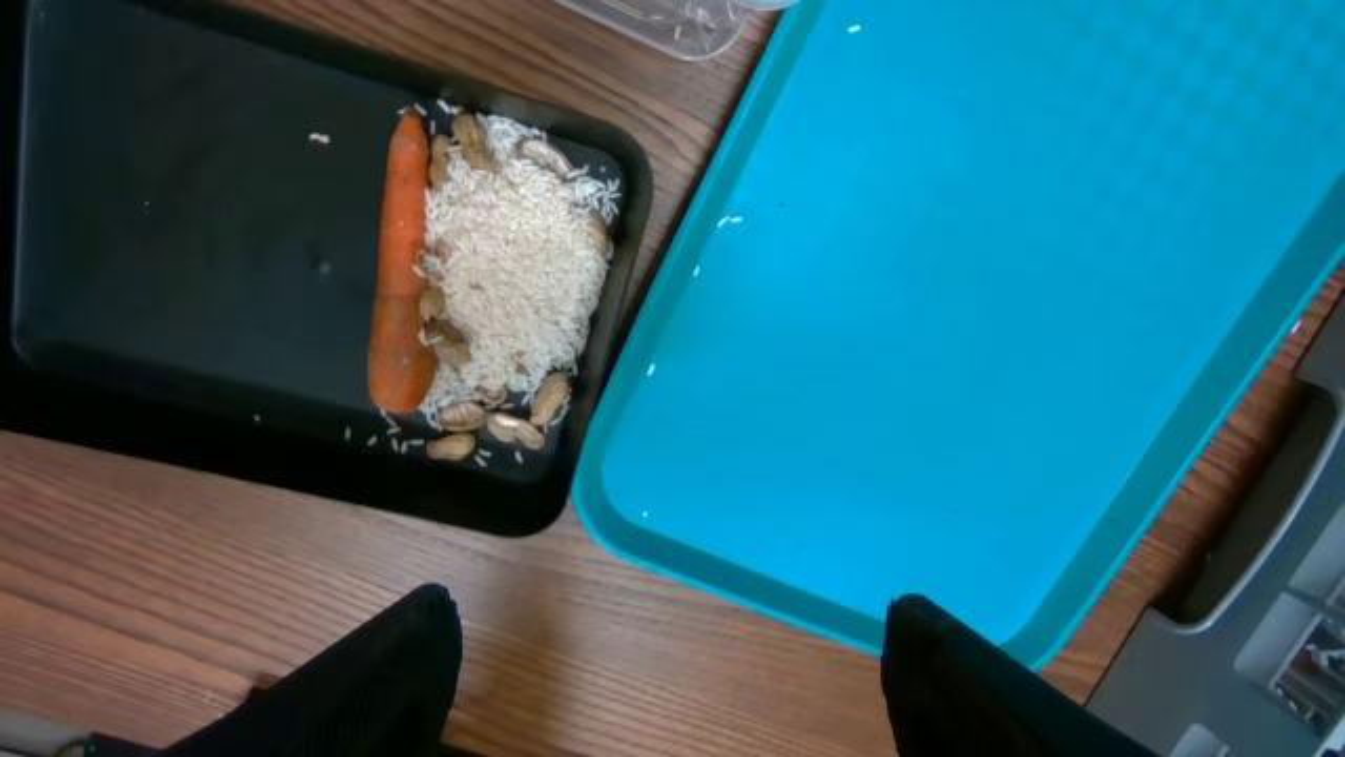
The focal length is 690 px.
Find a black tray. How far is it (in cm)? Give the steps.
Pixel: (194, 219)
Edge pixels: (249, 478), (342, 42)
Apparent size = √((342 − 249)² + (478 − 42)²) = 446 px
Actual size ≈ 19.9 cm
Distance = focal length × actual size / apparent size = 690 × 19.9 / 446 = 30.8 cm
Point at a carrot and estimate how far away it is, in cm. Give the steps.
Pixel: (404, 360)
Edge pixels: (402, 118), (402, 411)
Apparent size = 411 − 118 = 293 px
Actual size ≈ 12.4 cm
Distance = focal length × actual size / apparent size = 690 × 12.4 / 293 = 29.2 cm
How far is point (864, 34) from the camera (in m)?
0.300
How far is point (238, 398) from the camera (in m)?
0.320
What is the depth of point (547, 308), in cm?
31.3
